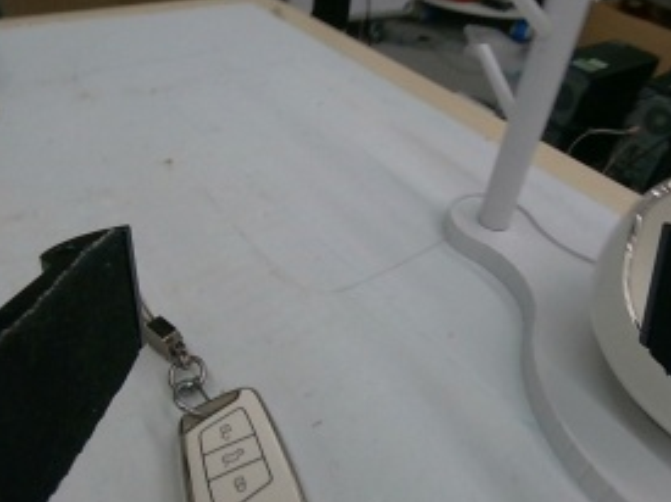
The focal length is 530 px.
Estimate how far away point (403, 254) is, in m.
0.33
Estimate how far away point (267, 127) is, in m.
0.43
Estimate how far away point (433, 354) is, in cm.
26.8
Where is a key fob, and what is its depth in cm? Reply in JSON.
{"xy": [237, 471], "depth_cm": 21.0}
